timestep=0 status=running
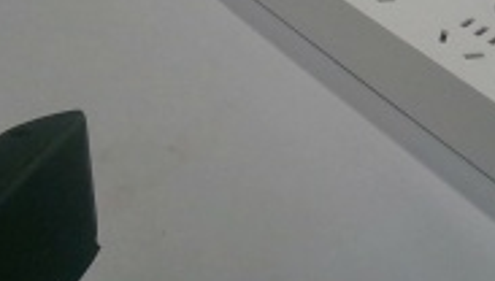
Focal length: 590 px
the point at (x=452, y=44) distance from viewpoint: 205 millimeters
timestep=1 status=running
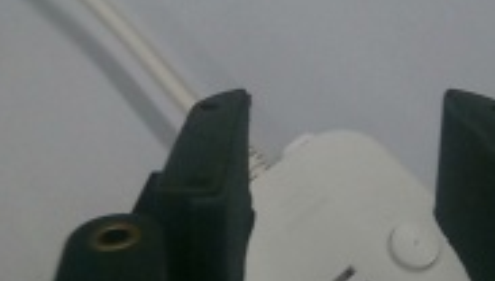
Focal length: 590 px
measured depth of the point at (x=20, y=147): 219 millimeters
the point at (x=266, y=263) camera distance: 165 millimeters
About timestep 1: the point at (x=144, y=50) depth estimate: 216 millimeters
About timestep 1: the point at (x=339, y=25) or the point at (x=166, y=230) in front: The point at (x=166, y=230)
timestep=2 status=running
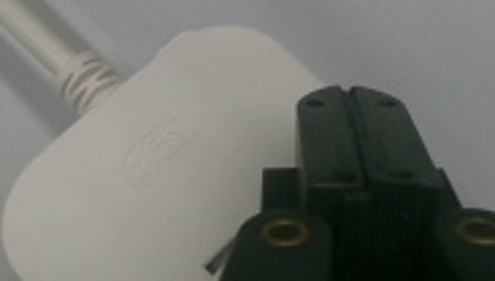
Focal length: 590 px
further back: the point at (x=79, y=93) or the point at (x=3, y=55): The point at (x=3, y=55)
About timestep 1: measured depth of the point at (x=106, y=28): 247 millimeters
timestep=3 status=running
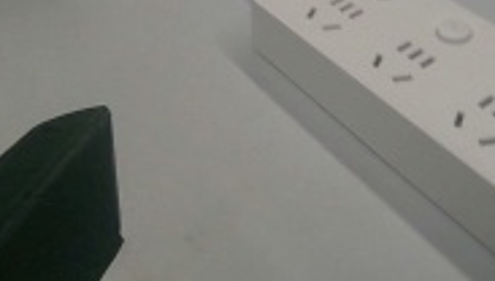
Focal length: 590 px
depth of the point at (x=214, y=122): 257 millimeters
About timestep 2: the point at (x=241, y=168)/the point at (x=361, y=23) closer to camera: The point at (x=241, y=168)
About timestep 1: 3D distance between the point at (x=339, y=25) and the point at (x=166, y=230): 193 millimeters
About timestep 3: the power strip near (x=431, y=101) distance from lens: 210 millimeters
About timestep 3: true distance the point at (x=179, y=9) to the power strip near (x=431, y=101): 158 millimeters
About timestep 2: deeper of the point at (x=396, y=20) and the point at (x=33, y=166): The point at (x=396, y=20)
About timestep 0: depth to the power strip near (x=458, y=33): 208 millimeters
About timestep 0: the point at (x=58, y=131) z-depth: 86 millimeters
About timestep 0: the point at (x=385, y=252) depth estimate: 186 millimeters
